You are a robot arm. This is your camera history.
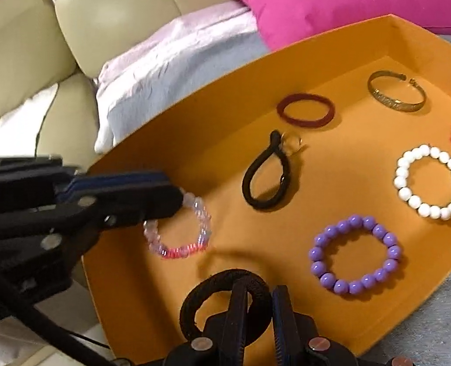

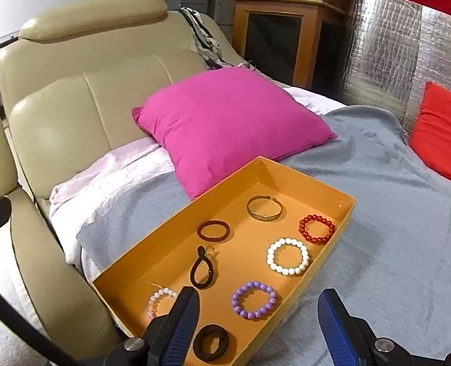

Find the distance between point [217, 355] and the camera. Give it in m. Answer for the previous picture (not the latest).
From the lens, point [217, 355] is about 0.071 m away.

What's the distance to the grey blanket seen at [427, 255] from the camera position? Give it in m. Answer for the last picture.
The z-distance from the camera to the grey blanket seen at [427, 255] is 0.371 m.

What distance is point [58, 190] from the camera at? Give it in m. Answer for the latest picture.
From the lens, point [58, 190] is about 0.569 m away.

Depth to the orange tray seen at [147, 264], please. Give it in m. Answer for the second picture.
The camera depth at the orange tray seen at [147, 264] is 0.364 m.

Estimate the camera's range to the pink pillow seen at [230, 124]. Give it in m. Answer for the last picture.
Relative to the camera, the pink pillow seen at [230, 124] sits at a depth of 0.533 m.

